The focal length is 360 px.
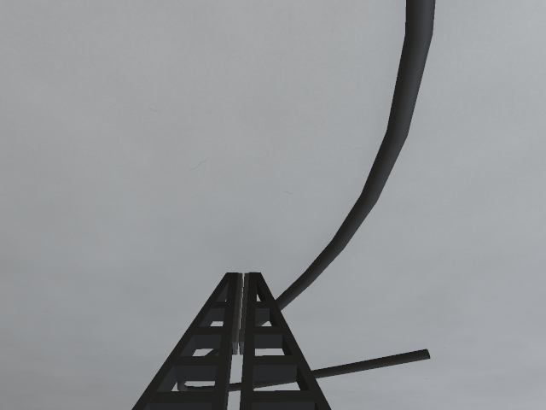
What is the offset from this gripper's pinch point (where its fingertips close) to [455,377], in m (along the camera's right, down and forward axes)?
(0.134, 0.085, 0.093)

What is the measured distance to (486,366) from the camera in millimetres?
222

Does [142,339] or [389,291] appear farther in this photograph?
[142,339]

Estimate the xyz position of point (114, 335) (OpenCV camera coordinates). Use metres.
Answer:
(-0.091, 0.075, 0.205)

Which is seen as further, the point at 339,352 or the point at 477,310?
the point at 339,352

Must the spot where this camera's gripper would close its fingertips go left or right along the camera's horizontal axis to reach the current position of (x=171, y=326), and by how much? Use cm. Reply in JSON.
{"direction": "left", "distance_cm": 4.3}

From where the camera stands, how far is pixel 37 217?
0.128 meters

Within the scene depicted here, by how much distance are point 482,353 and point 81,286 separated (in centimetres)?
22.0

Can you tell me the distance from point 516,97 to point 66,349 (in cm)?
26.2

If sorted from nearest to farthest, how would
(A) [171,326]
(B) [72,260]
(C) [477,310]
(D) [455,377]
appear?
(B) [72,260] < (C) [477,310] < (A) [171,326] < (D) [455,377]

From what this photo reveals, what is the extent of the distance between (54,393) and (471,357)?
1.059 ft

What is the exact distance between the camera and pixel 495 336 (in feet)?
0.621

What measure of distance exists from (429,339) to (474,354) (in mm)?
37

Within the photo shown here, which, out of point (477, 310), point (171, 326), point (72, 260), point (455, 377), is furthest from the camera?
point (455, 377)

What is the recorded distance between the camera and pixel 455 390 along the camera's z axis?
0.854 feet

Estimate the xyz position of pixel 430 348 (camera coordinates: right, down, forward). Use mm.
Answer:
(91, 83, 205)

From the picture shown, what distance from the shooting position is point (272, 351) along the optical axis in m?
0.215

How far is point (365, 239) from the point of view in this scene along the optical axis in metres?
0.131

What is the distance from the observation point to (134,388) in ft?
0.924

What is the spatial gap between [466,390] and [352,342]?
0.126 m

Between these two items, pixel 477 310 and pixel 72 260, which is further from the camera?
pixel 477 310

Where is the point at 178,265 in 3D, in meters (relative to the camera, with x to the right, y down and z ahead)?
(-0.039, 0.025, 0.148)

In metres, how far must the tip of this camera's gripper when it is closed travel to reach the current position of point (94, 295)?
0.079

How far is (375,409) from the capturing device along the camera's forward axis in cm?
30.6

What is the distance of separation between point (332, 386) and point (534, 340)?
0.442 feet

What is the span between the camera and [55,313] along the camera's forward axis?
18.6 centimetres
